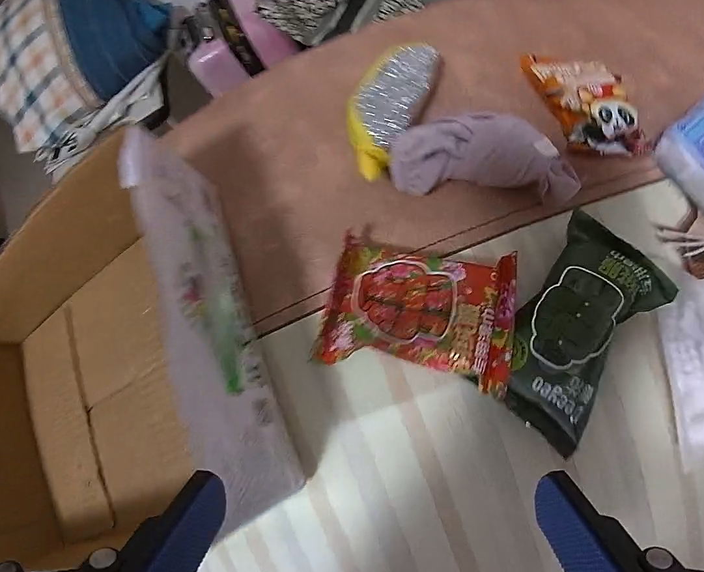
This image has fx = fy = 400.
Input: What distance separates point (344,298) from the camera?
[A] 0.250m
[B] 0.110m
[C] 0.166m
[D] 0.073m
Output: A
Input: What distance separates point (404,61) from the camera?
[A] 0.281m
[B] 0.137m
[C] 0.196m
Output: A
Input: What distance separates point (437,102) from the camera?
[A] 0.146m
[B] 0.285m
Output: B
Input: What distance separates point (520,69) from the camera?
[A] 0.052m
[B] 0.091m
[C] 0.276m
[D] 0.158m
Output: C
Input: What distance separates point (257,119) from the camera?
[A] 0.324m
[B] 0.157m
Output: A
